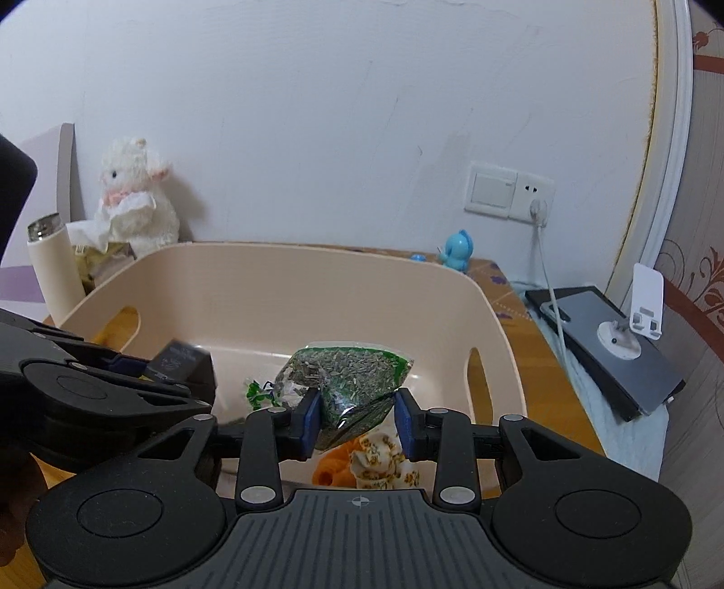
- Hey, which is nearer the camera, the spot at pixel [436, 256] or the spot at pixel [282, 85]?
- The spot at pixel [282, 85].
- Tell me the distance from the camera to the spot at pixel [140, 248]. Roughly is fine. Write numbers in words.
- Forty-five centimetres.
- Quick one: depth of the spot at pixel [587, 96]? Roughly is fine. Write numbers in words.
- Forty-one centimetres.
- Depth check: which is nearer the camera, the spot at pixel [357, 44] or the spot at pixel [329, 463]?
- The spot at pixel [329, 463].
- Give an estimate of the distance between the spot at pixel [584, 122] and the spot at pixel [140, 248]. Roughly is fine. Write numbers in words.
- Eighty centimetres.
